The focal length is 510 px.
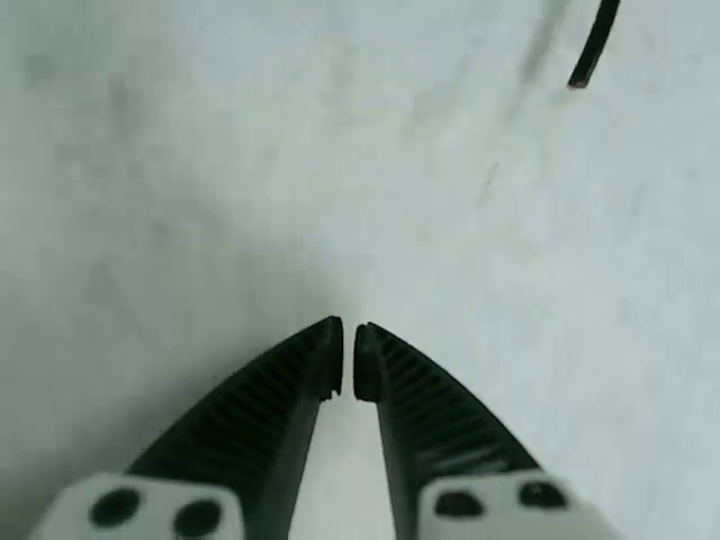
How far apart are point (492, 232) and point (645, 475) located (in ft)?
0.27

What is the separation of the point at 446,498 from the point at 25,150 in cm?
13.6

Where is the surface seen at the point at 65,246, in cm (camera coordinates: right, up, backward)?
(-7.6, 0.4, -13.6)

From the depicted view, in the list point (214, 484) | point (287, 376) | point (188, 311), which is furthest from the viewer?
point (188, 311)

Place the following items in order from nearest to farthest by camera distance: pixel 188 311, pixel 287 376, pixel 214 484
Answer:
pixel 214 484 → pixel 287 376 → pixel 188 311

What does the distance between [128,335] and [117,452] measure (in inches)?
1.17

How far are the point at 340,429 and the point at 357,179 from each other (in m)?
0.07

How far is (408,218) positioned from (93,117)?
0.300ft

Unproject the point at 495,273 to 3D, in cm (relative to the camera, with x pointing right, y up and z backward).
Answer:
(4.1, -0.3, -14.9)

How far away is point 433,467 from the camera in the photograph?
0.08m

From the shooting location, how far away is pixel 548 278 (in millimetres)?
151

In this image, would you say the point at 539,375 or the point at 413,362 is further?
the point at 539,375

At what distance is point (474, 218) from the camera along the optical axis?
15.0cm

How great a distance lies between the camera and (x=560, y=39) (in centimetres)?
15.9

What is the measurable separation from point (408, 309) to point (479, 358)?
2.5 cm

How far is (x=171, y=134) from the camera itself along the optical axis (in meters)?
0.14

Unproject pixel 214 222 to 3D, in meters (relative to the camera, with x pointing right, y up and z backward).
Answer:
(-0.039, 0.011, -0.141)

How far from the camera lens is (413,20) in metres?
0.15

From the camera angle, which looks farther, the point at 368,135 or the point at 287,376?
the point at 368,135

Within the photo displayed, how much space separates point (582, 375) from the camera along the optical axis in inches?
5.85

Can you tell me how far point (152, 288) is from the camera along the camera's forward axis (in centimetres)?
13.7

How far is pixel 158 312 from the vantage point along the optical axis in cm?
13.7

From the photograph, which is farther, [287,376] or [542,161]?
[542,161]
